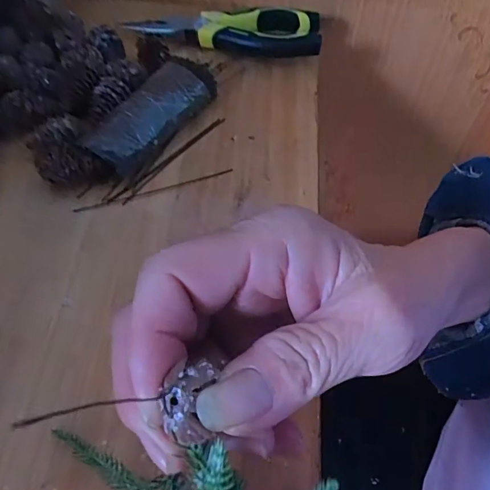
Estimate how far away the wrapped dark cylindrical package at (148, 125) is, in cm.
29.3
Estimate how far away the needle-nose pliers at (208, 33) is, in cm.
35.4
